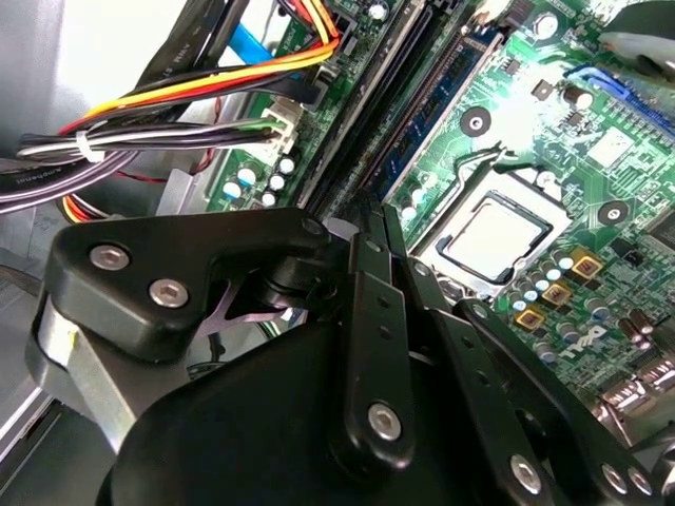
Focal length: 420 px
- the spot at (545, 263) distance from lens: 191 millimeters.
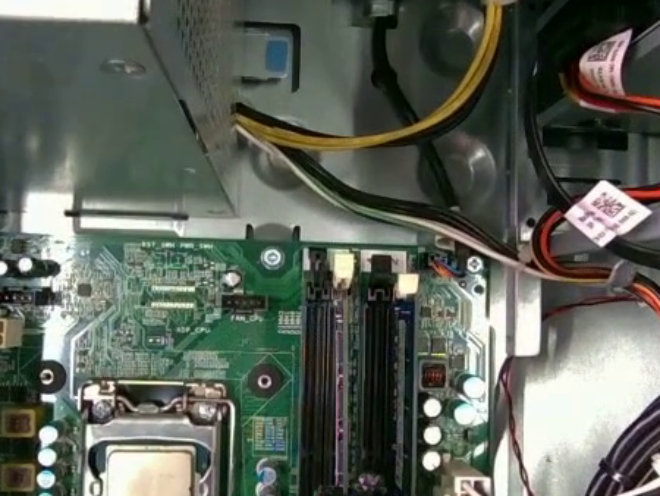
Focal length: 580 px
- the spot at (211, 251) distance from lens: 205 millimeters.
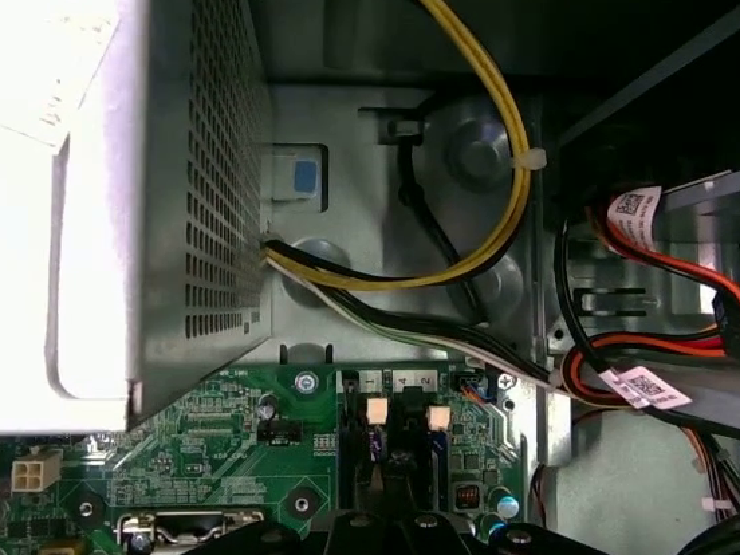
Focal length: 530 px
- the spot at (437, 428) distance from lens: 177 millimeters.
